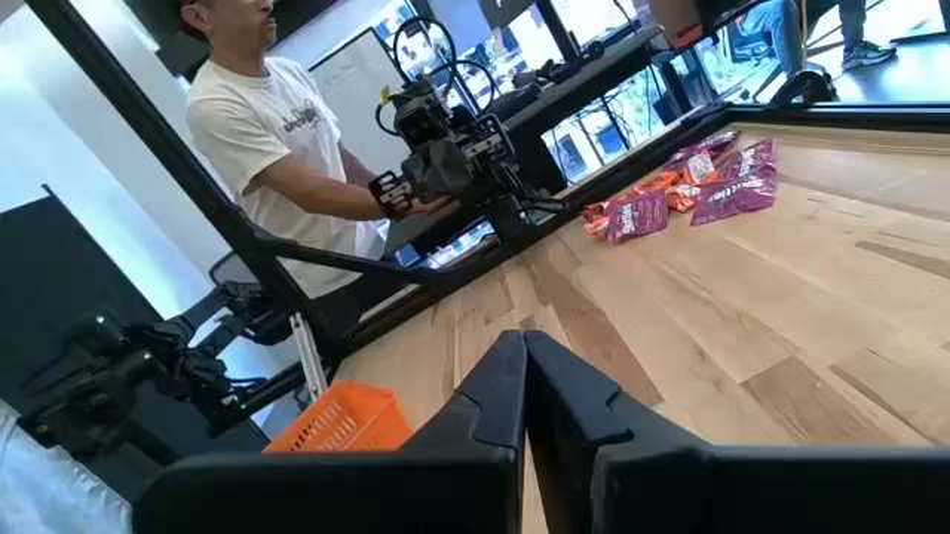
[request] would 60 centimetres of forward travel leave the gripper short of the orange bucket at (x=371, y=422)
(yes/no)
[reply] No.
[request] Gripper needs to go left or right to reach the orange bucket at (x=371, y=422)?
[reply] Left.
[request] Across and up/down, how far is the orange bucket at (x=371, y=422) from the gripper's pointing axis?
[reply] 11.3 centimetres to the left, 21.8 centimetres down.
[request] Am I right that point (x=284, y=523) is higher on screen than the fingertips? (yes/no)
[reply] No.
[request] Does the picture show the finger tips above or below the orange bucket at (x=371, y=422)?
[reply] Above.
